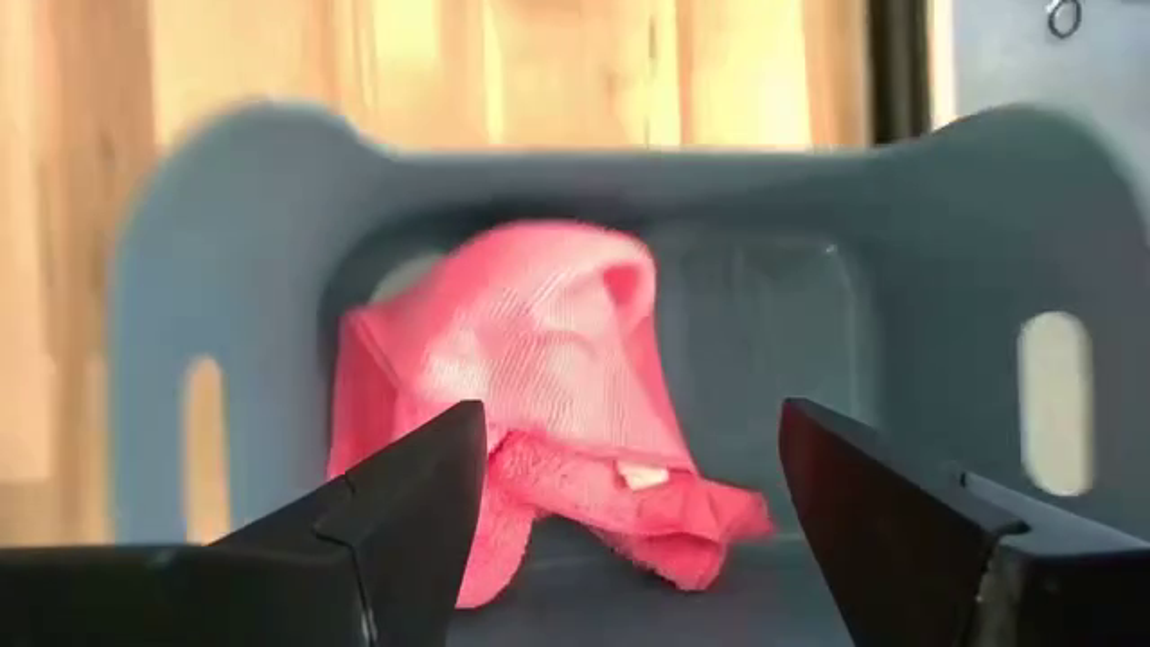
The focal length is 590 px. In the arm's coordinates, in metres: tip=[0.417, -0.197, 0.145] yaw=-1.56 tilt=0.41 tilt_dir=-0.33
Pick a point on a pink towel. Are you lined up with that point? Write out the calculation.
Pink towel: pixel (516, 331)
Where the gripper would land: (577, 384)
Offset right in the picture: about -0.022 m
Offset up in the picture: about 0.018 m
Picture right, in the arm's axes = (cos(yaw), sin(yaw)) = (cos(-1.56), sin(-1.56)) = (0.011, -1.000)
Picture up, in the arm's axes = (-sin(yaw), cos(yaw)) = (1.000, 0.011)
Move = offset right * picture right + offset up * picture up = -0.022 * (0.011, -1.000) + 0.018 * (1.000, 0.011) = (0.018, 0.022) m
Target = tip + move = (0.417, -0.197) + (0.018, 0.022) = (0.435, -0.175) m
Distance to move = sqrt(0.018^2 + 0.022^2) = 0.028 m
Lined up (within 0.02 m)? 0.028 >= 0.02, so no
